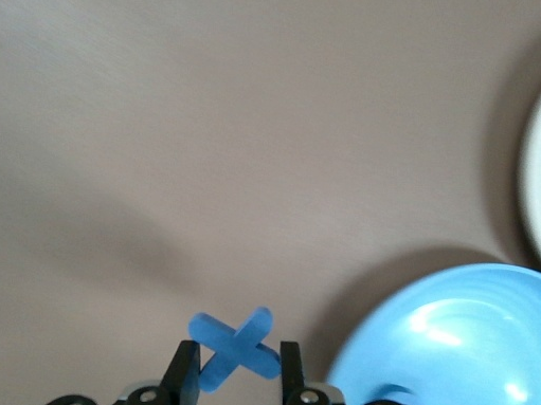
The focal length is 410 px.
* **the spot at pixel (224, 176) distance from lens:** 23.2 centimetres
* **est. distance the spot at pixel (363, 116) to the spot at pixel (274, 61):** 6.1 centimetres
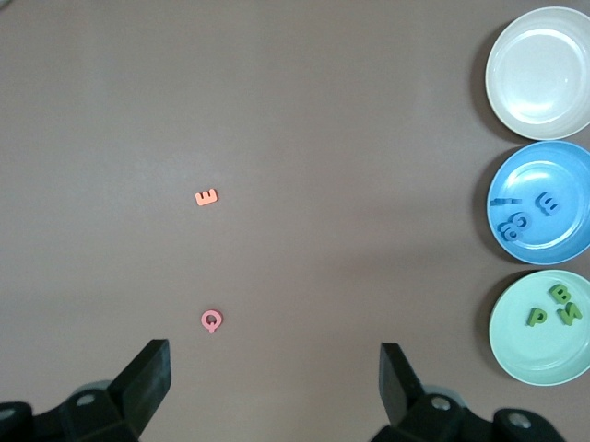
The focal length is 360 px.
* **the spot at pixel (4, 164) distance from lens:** 56.7 centimetres
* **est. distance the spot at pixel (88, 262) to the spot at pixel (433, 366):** 60.9 centimetres
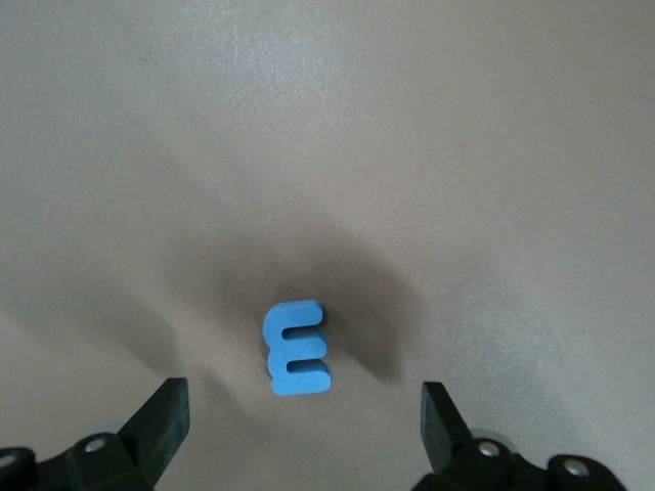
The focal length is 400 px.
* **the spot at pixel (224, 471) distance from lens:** 17.4 centimetres
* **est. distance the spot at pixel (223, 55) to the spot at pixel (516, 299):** 14.9 centimetres
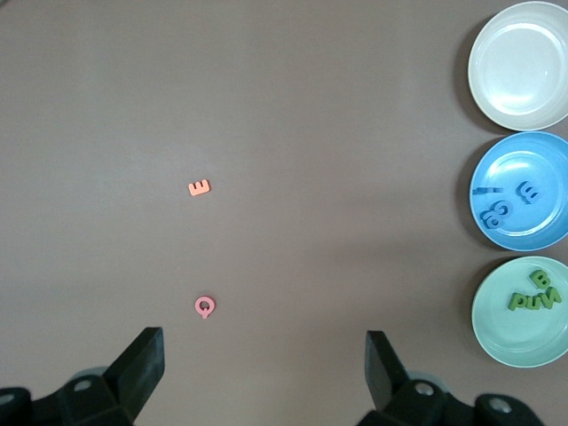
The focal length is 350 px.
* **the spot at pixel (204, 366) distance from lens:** 61.1 centimetres
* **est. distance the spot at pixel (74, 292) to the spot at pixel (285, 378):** 39.9 centimetres
